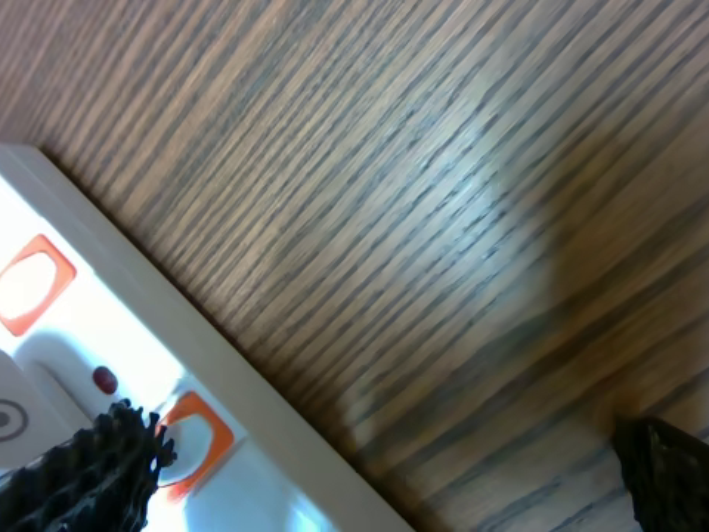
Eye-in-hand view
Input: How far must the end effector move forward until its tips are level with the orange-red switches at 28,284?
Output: 2.8cm
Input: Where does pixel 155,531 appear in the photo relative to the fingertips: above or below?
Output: Below
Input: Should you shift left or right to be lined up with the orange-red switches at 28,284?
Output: Left
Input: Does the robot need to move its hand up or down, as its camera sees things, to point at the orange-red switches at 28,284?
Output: Up
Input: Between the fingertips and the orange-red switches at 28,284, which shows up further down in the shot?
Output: The fingertips
